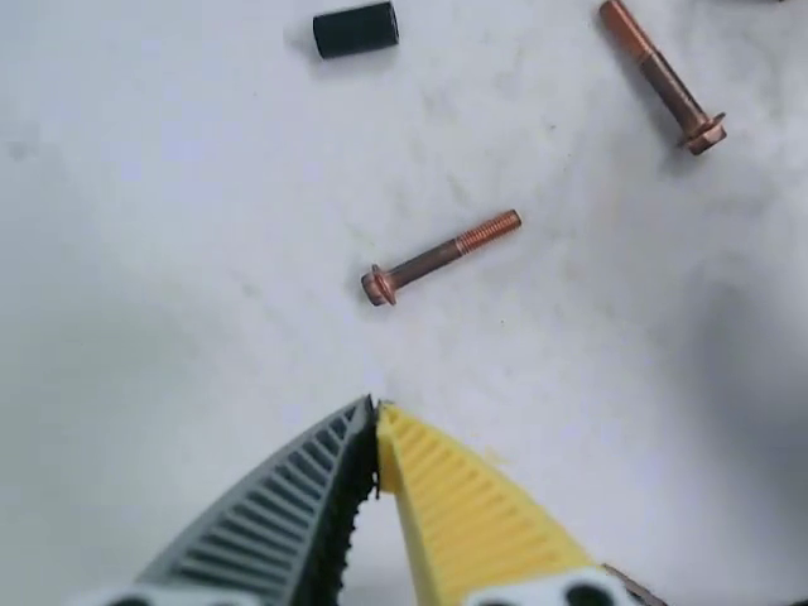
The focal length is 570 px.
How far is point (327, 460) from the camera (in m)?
0.102
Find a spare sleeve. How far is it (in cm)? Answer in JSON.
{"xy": [356, 28], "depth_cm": 22.7}
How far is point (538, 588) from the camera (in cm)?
7.4
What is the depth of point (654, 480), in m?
0.252
